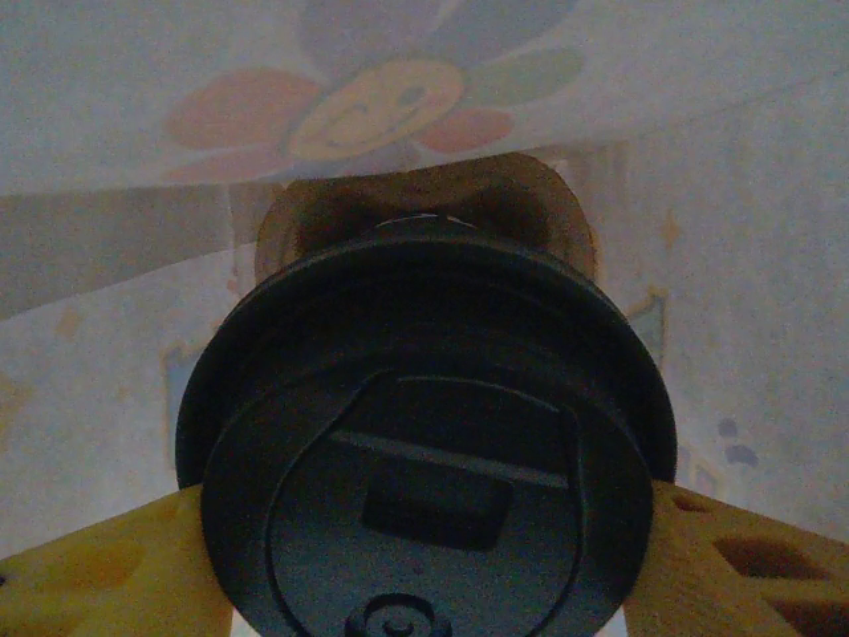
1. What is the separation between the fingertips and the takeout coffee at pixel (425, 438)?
0.028 m.
